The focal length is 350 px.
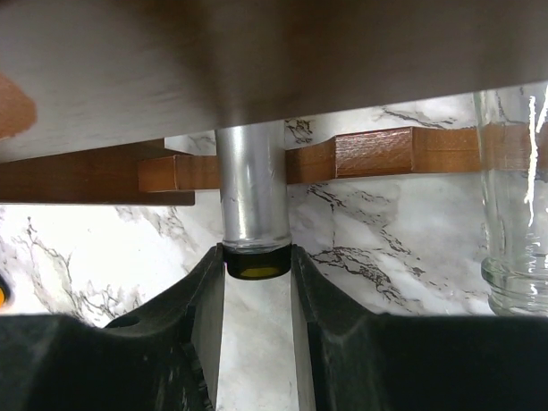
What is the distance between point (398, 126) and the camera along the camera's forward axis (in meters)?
0.15

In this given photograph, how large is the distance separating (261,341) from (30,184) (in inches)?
4.95

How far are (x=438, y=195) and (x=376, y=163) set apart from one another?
0.155 feet

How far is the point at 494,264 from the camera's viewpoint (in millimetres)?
111

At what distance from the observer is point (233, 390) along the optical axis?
7.36 inches

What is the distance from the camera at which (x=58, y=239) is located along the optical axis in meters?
0.25

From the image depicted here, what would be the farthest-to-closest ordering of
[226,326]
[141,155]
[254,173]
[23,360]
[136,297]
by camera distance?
1. [136,297]
2. [226,326]
3. [141,155]
4. [254,173]
5. [23,360]

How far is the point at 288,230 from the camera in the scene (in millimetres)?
143

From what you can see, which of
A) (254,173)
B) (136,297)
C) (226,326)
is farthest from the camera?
(136,297)

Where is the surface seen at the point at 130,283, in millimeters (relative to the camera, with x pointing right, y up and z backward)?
(-89, -49, -218)

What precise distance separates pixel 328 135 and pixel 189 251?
0.10 metres

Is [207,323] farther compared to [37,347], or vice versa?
[207,323]

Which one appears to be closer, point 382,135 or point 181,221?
point 382,135

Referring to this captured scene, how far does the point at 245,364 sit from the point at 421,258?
105 millimetres

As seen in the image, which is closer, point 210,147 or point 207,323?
point 207,323

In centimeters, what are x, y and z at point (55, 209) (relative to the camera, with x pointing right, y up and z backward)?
(-15.5, -0.3, -24.8)

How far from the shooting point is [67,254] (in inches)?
9.54

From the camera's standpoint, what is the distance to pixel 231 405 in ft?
0.61

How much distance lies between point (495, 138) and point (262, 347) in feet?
0.46

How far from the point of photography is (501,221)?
106mm

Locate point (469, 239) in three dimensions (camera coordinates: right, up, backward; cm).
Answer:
(8.0, -1.4, -14.2)

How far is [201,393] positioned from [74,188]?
0.09m

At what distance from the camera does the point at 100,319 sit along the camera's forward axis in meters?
0.23
